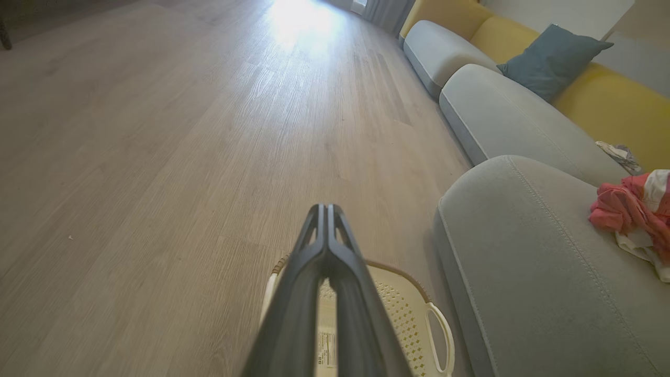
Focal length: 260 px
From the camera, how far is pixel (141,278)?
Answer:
Approximately 441 mm
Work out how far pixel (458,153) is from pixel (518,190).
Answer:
Approximately 832 mm
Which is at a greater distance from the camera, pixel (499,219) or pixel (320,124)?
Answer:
Pixel (320,124)
